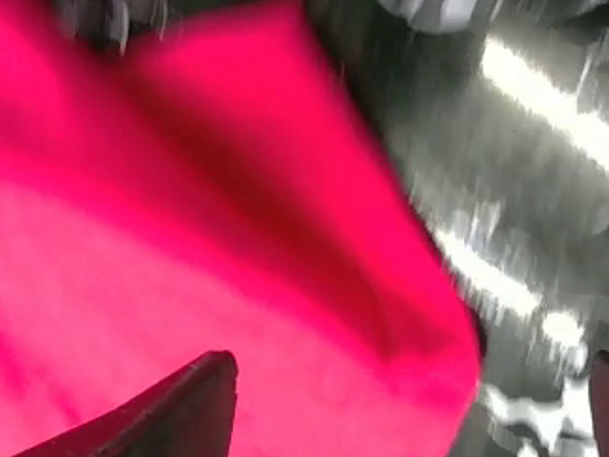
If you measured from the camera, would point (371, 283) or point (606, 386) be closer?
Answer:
Point (606, 386).
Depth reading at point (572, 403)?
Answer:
188 mm.
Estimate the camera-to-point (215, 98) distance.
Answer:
167 mm.
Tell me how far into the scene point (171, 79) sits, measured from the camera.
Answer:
168 mm.
